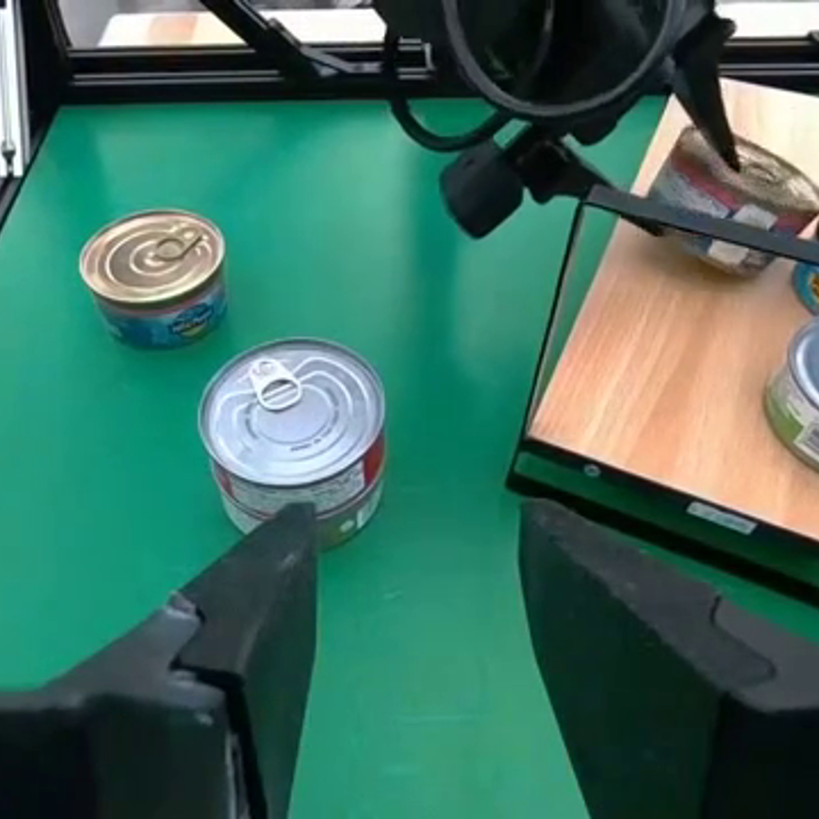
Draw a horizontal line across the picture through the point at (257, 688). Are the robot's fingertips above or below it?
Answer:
above
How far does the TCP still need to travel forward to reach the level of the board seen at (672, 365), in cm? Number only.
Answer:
26.5
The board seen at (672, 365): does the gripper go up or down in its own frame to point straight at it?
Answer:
down
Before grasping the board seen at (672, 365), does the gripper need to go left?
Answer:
no
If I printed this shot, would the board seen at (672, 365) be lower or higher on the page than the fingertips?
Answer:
higher
